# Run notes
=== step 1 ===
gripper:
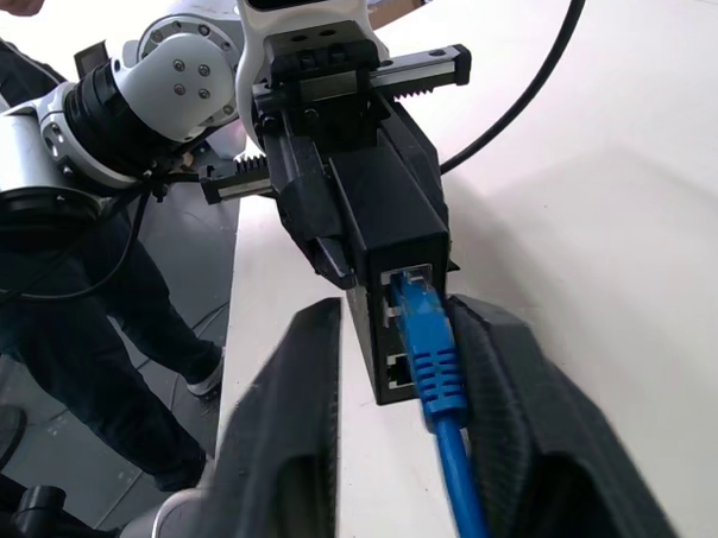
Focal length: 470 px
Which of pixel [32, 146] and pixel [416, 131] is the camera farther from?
pixel [32, 146]

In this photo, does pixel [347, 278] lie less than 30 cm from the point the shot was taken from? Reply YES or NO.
YES

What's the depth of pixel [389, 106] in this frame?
14.4 cm

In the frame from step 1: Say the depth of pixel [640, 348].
18.2 cm

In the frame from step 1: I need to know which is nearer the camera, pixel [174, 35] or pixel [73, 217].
pixel [174, 35]

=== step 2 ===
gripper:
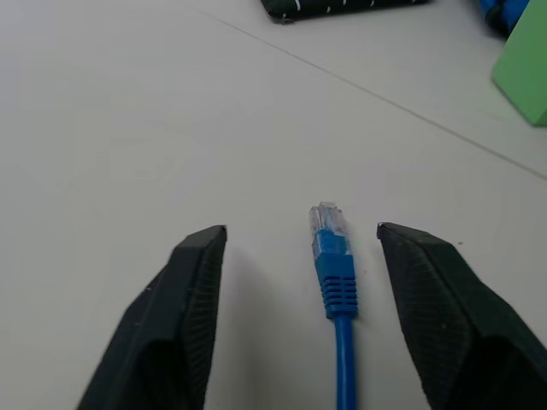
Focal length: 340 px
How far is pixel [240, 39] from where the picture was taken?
23.0 cm

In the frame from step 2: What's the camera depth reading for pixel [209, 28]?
24.2 cm

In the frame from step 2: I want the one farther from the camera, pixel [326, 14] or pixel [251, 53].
pixel [326, 14]

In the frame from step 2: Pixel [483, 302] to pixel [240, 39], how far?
22.2 cm

